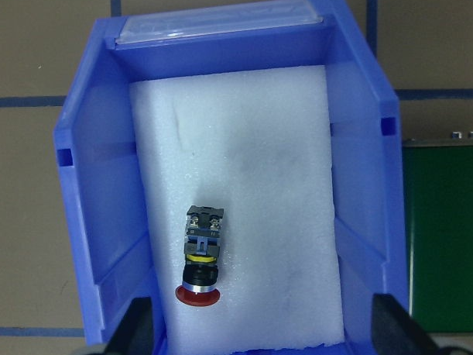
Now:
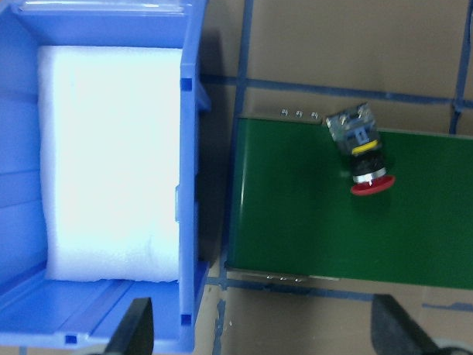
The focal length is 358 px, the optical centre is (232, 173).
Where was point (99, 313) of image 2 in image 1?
out of view
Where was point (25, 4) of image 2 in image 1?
[120, 36]
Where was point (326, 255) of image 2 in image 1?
out of view
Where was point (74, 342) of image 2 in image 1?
out of view
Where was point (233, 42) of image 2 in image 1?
hidden
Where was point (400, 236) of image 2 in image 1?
out of view
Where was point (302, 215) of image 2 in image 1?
out of view
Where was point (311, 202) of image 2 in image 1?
out of view
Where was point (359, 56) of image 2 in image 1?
out of view
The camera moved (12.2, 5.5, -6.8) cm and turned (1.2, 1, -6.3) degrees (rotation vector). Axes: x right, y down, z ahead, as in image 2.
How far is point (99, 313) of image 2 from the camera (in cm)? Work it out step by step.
Match in image 1: out of view, so can't triangulate
Estimated depth: about 33.3 cm
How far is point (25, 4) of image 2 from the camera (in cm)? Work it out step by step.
Match in image 1: (120, 36)
Lens distortion: small
Without the rotation = (120, 36) rotated by (-1.2, -1, 6.3) degrees = (129, 32)
Shift in x = 129 - 25 = 104 px
Pixels from centre = 129 - 232 = -103 px
Depth = (focal length * move right - pixels from centre * move ahead) / shift = (358 * 12.2 - (-103) * (-6.8)) / 104 = (4367.6 - 700.4) / 104 = 3667.2 / 104 = 35.3 cm
